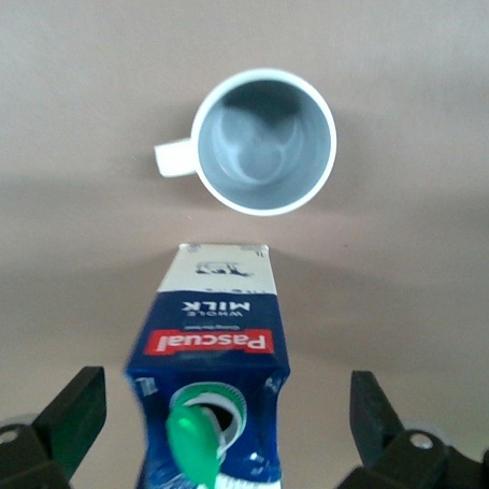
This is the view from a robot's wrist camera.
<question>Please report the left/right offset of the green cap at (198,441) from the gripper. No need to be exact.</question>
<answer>1 centimetre left</answer>
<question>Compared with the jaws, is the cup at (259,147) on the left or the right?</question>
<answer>right</answer>
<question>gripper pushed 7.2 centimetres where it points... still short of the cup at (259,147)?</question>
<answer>yes</answer>
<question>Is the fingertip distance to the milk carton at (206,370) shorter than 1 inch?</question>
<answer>yes</answer>
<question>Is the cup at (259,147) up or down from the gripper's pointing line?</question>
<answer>up</answer>
